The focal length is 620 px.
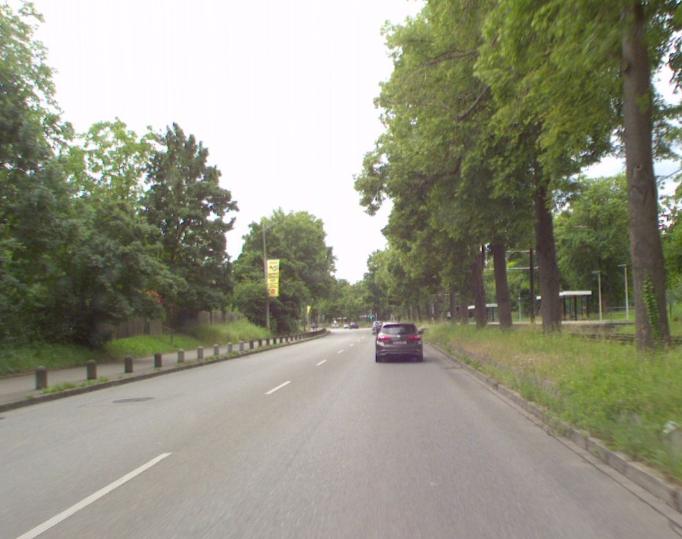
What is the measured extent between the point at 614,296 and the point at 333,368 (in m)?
51.6

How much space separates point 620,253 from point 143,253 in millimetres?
47370

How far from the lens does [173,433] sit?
340 inches

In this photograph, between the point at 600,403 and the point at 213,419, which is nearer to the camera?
the point at 600,403

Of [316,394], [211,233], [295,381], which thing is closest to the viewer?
[316,394]

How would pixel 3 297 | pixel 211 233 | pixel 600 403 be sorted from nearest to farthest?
pixel 600 403 < pixel 3 297 < pixel 211 233

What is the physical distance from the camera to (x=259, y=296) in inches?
2379

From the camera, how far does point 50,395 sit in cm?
1439

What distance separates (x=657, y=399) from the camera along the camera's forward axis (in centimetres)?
625

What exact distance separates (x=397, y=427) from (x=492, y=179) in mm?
11047

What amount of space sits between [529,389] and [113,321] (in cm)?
2179

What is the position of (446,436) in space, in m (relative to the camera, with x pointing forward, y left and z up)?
(7.86, -1.38, -2.14)

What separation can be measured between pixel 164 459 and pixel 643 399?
5.39 metres

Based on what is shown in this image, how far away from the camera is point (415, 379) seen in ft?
51.9

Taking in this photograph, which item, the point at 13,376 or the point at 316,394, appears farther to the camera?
the point at 13,376

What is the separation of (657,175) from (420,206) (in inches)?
317

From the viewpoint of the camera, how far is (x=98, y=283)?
26548 mm

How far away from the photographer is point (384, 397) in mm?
12050

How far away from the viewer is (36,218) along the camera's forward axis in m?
20.7

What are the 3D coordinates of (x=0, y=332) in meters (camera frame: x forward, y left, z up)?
(21.88, 11.48, -2.18)

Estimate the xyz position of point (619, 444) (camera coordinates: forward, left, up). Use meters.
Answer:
(6.13, -2.89, -1.79)

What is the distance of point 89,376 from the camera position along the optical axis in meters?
19.5

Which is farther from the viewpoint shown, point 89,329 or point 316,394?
point 89,329
